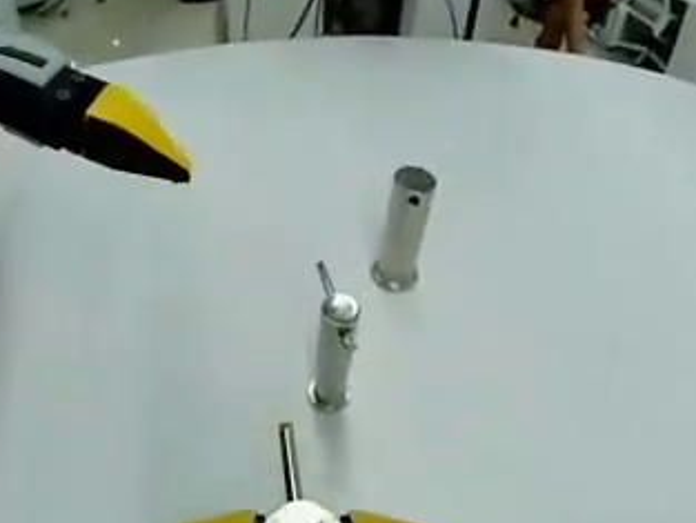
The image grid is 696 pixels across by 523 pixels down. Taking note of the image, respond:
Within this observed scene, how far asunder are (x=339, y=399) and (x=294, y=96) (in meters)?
0.276

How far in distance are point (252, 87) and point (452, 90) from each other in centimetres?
18.3

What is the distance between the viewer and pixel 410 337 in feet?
0.742

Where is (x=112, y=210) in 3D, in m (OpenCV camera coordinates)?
(-0.148, -0.035, 0.272)

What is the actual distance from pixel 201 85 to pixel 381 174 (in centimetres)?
19.9

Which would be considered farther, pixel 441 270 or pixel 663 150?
pixel 663 150

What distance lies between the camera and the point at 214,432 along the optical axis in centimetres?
18.3

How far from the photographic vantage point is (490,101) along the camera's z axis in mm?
411

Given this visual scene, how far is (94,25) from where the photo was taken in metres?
2.686

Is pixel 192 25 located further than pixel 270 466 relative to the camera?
Yes

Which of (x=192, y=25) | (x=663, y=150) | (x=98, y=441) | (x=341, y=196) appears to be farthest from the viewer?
(x=192, y=25)

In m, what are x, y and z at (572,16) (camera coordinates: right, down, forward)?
(0.999, -1.059, 1.670)

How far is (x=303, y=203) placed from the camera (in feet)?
0.939

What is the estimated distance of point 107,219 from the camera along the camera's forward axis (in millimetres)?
266

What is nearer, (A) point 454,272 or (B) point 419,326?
(B) point 419,326

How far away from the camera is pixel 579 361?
0.225 metres

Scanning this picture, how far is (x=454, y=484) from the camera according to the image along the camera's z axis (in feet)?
0.584

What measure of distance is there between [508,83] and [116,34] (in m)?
2.921

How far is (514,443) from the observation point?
0.192 metres

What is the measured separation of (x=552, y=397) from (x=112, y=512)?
0.207 metres

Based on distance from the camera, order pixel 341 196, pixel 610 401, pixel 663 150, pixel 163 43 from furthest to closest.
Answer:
1. pixel 163 43
2. pixel 663 150
3. pixel 341 196
4. pixel 610 401

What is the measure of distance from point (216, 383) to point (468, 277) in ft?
0.476

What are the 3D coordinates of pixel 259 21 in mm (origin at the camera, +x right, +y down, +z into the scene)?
(-336, -1016, 1771)
